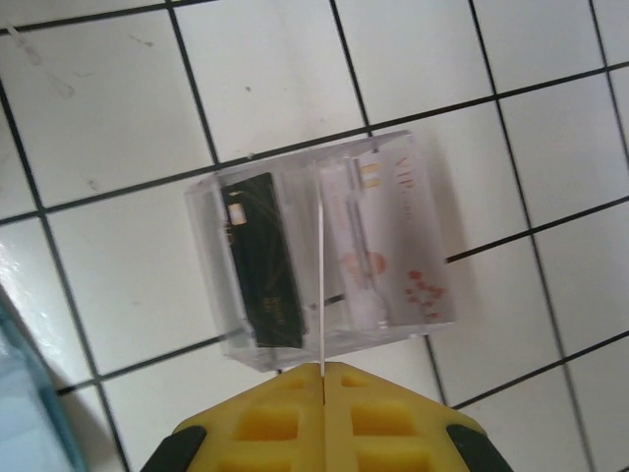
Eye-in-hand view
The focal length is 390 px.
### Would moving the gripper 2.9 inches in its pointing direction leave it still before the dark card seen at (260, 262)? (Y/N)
Y

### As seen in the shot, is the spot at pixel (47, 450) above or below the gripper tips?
below

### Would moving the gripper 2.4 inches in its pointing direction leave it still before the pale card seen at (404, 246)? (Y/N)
Y

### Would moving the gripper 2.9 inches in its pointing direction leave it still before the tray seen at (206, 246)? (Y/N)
Y

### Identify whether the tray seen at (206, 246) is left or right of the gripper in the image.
left

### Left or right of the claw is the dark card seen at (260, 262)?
left

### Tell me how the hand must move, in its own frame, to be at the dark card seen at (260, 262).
left by 1.2 inches / down by 1.2 inches / forward by 4.3 inches

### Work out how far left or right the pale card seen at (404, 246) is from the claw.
right by 1.7 inches

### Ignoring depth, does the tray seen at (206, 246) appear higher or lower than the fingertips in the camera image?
higher

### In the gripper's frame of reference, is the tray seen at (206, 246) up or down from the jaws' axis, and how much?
down by 1.4 inches

